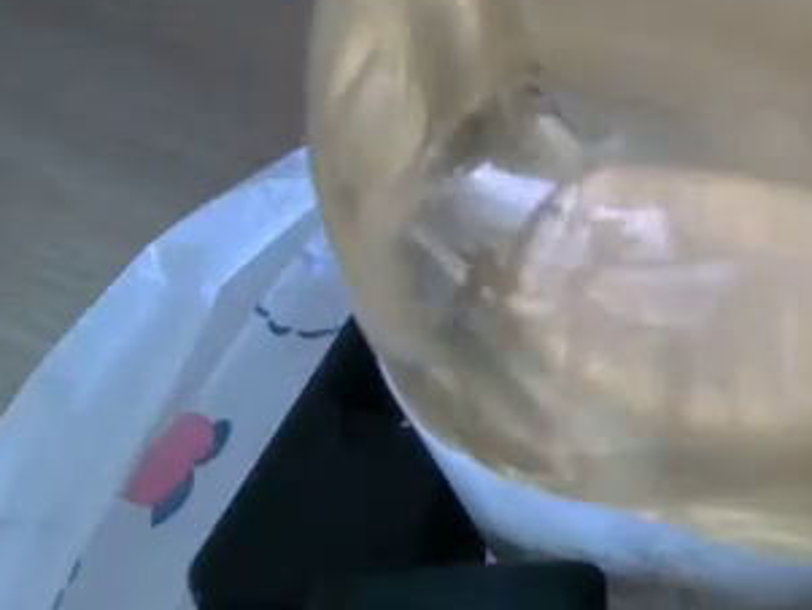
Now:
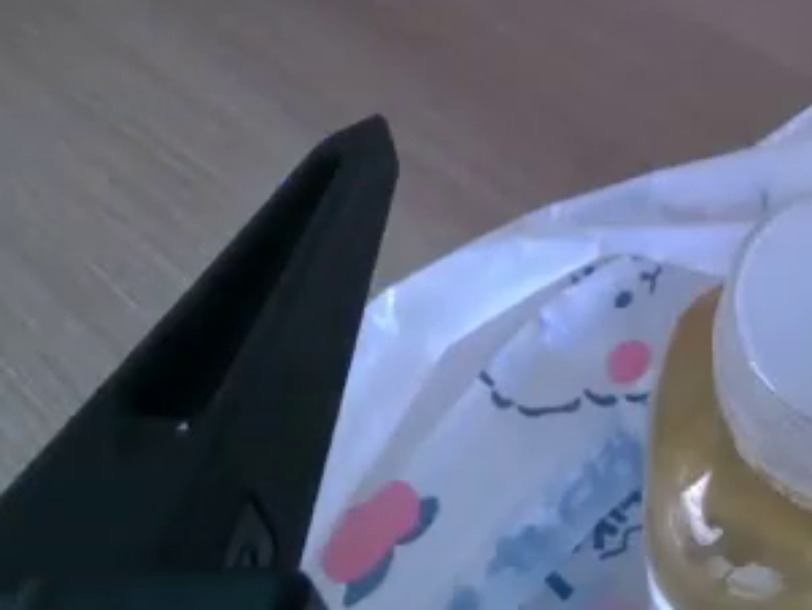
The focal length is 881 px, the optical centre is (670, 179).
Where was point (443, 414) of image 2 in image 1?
[219, 347]
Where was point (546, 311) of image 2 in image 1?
[296, 243]
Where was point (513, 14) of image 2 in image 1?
[259, 10]
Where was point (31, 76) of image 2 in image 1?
out of view
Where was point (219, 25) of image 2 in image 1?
out of view
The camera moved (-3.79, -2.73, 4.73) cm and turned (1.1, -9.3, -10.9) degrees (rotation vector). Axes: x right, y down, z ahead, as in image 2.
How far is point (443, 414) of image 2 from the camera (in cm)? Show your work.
Match in image 1: (219, 347)
Lens distortion: small
With the camera's turn undone = (219, 347) rotated by (-1.1, 9.3, 10.9) degrees = (362, 283)
Parallax in y = 283 - 414 = -131 px
Pixels from centre = 283 - 179 = 104 px
Depth = (focal length * move down - pixels from centre * move ahead) / parallax = (881 * (-2.73) - 104 * 4.73) / (-131) = (-2405.13 - 491.92) / (-131) = -2897.05 / (-131) = 22.1 cm
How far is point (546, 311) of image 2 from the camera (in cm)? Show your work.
Match in image 1: (296, 243)
Lens distortion: small
With the camera's turn undone = (296, 243) rotated by (-1.1, 9.3, 10.9) degrees = (448, 201)
Parallax in y = 201 - 311 = -110 px
Pixels from centre = 201 - 179 = 22 px
Depth = (focal length * move down - pixels from centre * move ahead) / parallax = (881 * (-2.73) - 22 * 4.73) / (-110) = (-2405.13 - 104.06) / (-110) = -2509.19 / (-110) = 22.8 cm
